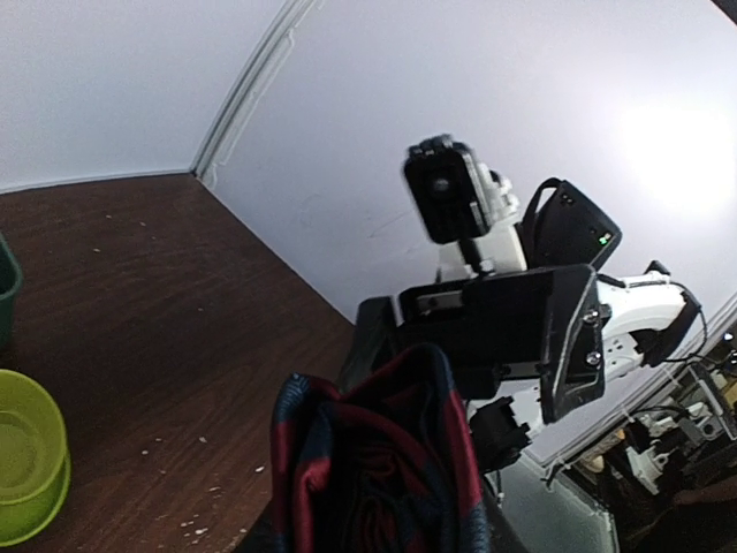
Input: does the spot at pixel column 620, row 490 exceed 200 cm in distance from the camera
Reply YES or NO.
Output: NO.
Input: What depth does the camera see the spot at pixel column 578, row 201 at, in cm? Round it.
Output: Approximately 23 cm.
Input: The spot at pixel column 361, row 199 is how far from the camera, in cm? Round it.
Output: Approximately 71 cm.
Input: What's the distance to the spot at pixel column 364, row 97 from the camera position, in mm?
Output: Approximately 659 mm.
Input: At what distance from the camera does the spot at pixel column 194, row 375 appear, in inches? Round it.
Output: Approximately 16 in.
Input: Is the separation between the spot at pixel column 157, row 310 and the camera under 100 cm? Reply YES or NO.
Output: YES.
